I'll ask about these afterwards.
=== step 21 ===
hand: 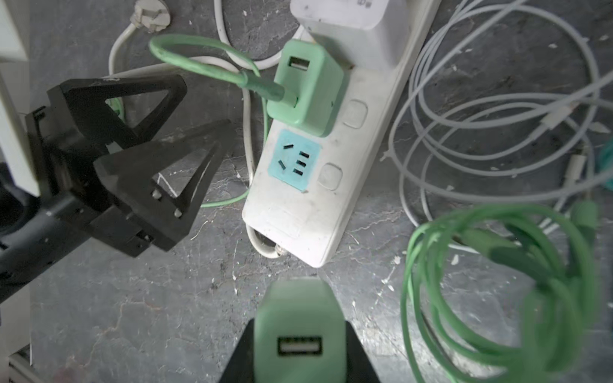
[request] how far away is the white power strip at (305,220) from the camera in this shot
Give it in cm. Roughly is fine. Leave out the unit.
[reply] 18
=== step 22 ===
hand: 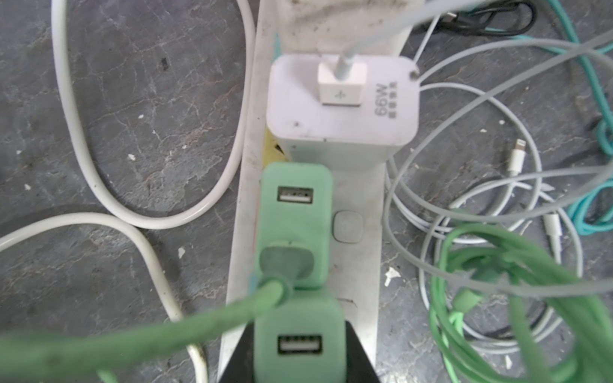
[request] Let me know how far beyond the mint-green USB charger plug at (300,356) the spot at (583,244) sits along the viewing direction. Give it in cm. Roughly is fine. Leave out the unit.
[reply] 9
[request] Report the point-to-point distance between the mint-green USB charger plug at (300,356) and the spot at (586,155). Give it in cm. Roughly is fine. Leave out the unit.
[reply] 21
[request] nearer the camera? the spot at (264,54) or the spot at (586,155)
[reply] spot at (264,54)
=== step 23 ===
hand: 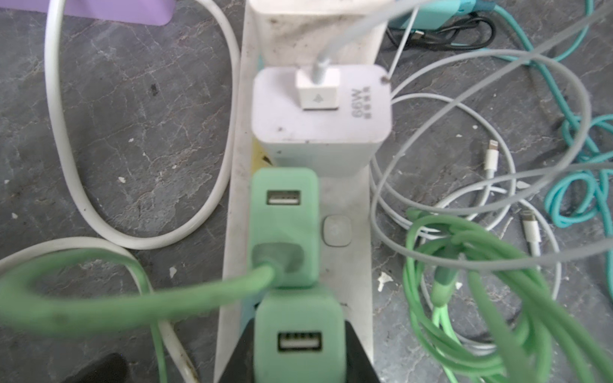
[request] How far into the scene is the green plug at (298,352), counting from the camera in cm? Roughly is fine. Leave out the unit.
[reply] 7
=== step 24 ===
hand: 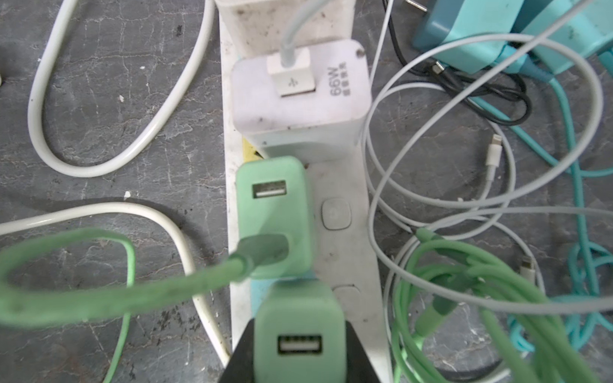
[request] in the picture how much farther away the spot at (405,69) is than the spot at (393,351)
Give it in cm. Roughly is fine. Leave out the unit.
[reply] 3
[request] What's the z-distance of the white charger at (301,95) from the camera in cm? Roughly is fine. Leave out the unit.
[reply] 9
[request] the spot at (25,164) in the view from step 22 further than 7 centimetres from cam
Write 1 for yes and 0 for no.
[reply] 1
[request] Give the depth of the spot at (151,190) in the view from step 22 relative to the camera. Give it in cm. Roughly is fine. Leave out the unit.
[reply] 16
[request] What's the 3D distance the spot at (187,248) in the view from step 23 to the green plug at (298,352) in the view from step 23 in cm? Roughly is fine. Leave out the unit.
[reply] 12
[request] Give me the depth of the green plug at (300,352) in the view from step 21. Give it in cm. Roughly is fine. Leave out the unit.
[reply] 7
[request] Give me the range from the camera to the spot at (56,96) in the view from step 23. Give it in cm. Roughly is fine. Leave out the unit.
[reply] 16
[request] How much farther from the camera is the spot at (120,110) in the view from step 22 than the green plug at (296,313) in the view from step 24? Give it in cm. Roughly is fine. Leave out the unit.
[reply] 10
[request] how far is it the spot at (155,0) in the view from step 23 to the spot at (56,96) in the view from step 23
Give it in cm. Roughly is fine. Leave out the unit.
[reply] 9
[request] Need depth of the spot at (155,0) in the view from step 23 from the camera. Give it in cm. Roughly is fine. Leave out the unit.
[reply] 18
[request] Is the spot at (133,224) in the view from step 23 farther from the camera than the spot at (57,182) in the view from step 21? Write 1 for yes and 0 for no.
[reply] 1
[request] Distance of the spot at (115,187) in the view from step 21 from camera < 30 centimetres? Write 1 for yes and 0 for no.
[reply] 1
